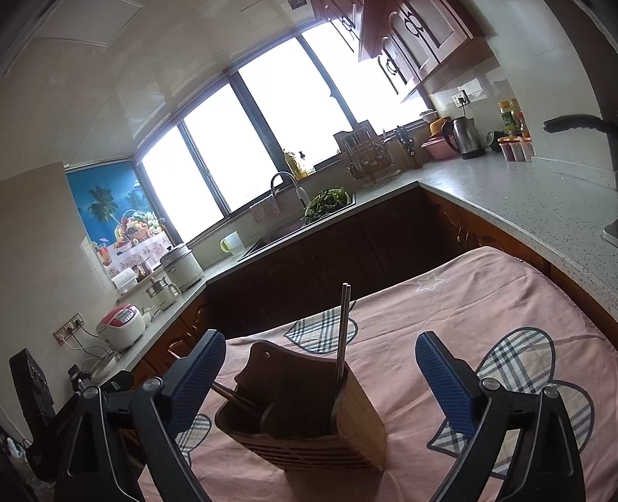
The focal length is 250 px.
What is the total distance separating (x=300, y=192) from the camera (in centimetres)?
166.6

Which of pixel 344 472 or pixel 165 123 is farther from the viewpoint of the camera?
pixel 165 123

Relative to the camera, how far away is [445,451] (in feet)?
0.55

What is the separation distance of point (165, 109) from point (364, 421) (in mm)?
2521

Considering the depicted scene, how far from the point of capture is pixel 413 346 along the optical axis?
0.34 meters

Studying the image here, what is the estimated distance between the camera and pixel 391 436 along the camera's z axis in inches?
8.80

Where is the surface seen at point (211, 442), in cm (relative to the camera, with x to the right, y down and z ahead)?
(-18.1, 34.0, 32.0)

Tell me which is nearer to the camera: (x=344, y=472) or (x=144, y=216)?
(x=344, y=472)

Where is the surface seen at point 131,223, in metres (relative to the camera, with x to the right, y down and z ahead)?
(-1.623, -0.268, 1.843)

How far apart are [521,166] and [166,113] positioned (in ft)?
8.55

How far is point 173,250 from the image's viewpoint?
5.307 feet

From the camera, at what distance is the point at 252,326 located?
160.9 cm

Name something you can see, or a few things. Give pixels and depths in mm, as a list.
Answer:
- holder (314, 422): 187 mm
- kettle (463, 137): 1003 mm
- brown stick (233, 397): 234 mm
- grey counter (515, 200): 439 mm

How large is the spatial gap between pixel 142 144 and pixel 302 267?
2170 mm

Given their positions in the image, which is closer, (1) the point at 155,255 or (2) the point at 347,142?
(2) the point at 347,142

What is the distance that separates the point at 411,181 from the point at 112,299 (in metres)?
2.01

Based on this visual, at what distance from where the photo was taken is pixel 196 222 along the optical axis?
2260mm

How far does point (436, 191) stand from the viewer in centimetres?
86.1
